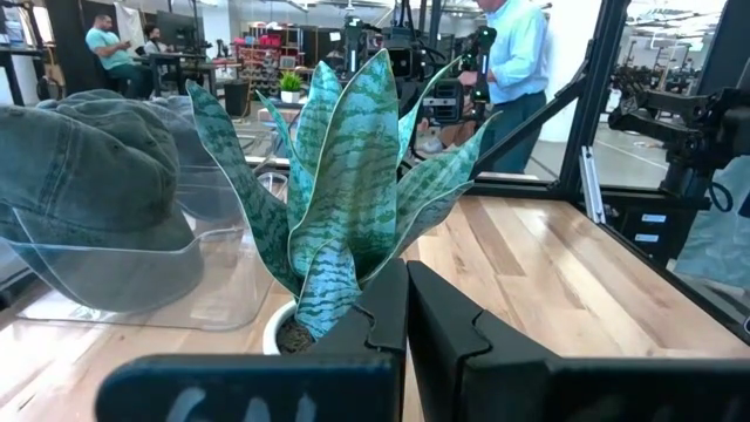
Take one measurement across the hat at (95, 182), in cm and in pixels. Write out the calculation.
Real size ≈ 21.0 cm
Edges: (89, 100), (106, 310)
Size in pixels = √((106 − 89)² + (310 − 100)²) = 211 px
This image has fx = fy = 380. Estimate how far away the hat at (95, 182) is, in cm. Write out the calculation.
Distance from the camera = focal length × real size ÷ size in pixels = 380 × 21.0 ÷ 211 = 37.8 cm
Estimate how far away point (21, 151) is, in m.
0.303
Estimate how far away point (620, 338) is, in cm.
38.1
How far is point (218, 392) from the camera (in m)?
0.035
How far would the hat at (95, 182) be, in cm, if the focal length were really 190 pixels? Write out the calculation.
Distance from the camera = focal length × real size ÷ size in pixels = 190 × 21.0 ÷ 211 = 18.9 cm
